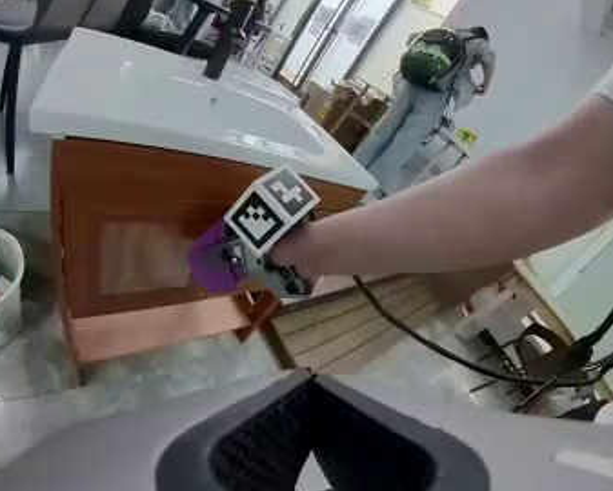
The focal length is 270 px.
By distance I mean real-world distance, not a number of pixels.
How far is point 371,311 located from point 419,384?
51.7 centimetres

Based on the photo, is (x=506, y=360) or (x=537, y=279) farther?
(x=506, y=360)

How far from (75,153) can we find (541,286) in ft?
7.29

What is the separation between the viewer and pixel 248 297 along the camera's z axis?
0.99 m

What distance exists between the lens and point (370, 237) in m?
0.28

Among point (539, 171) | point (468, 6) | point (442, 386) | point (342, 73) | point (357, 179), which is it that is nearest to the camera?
point (539, 171)

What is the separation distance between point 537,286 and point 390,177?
1.24 meters

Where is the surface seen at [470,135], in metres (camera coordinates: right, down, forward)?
(1.322, -0.886, 1.930)

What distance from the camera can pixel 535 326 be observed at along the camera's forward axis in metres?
1.49

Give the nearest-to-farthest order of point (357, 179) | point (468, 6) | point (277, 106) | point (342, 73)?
point (357, 179) → point (277, 106) → point (468, 6) → point (342, 73)

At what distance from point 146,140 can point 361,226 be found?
0.27 m

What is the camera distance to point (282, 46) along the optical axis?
165.54 inches

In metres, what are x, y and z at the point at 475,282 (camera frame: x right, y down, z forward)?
(1.446, 0.325, 2.123)

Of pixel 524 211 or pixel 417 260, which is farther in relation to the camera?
pixel 417 260

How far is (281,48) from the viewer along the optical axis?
13.886ft

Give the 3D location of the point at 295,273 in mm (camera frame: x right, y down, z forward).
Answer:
(-14, 37, 354)

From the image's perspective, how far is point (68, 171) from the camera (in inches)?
9.83

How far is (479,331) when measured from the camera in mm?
2081

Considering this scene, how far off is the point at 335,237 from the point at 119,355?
0.72 m

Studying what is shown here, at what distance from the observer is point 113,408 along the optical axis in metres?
0.64

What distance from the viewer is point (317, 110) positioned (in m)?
2.52

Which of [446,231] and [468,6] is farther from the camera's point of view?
[468,6]

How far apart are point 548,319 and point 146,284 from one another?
6.561 ft
